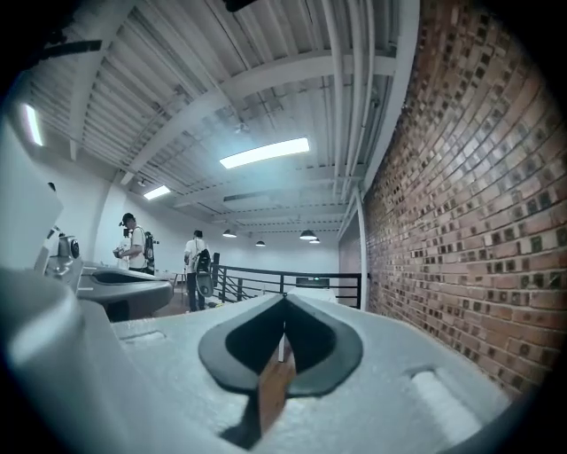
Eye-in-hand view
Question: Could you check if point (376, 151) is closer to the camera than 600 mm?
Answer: No

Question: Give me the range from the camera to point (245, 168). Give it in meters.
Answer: It's 2.624 m away.

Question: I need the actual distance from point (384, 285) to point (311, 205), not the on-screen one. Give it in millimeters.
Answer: My estimate is 3242 mm.

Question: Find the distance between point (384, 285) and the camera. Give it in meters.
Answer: Estimated at 1.412 m.

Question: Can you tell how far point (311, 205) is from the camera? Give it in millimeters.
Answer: Around 4262 mm.

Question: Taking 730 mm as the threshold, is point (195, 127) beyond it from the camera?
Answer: Yes

